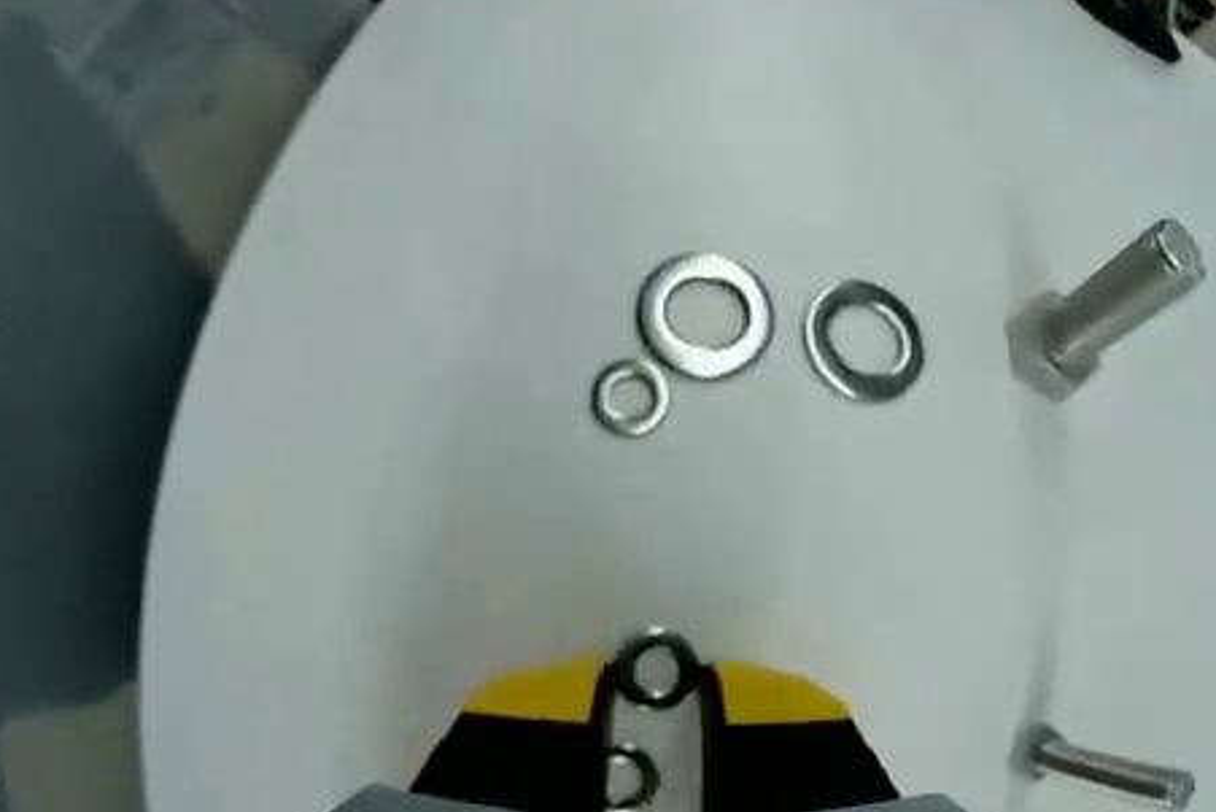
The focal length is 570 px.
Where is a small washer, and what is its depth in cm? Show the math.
Position in the image: (624, 422)
Opposite edges: (594, 397), (670, 397)
Size in pixels = 670 - 594 = 76 px
Actual size ≈ 1.9 cm
Depth = focal length · actual size / size in pixels = 570 · 1.9 / 76 = 14.2 cm
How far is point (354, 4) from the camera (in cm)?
19.8
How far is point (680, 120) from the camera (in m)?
0.17
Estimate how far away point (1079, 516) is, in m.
0.13
